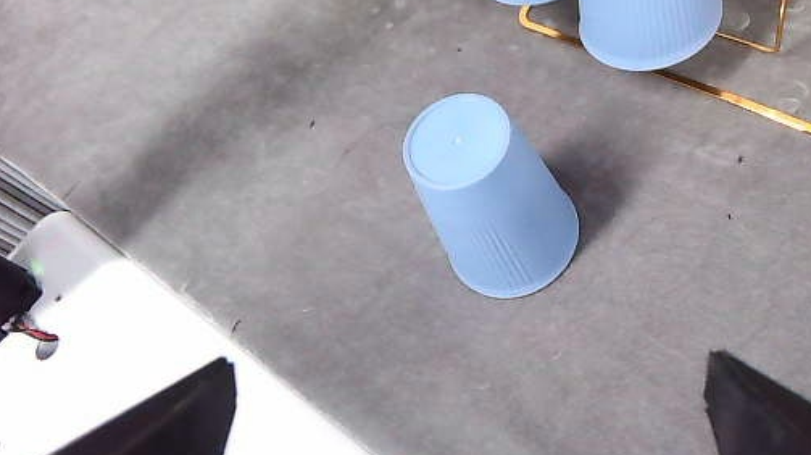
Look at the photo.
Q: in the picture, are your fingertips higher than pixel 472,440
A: yes
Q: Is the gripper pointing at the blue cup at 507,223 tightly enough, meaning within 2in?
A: no
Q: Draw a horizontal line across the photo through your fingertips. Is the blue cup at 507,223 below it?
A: no
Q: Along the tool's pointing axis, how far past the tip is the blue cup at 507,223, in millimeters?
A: 238mm
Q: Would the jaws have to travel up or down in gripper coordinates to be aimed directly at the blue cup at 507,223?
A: down
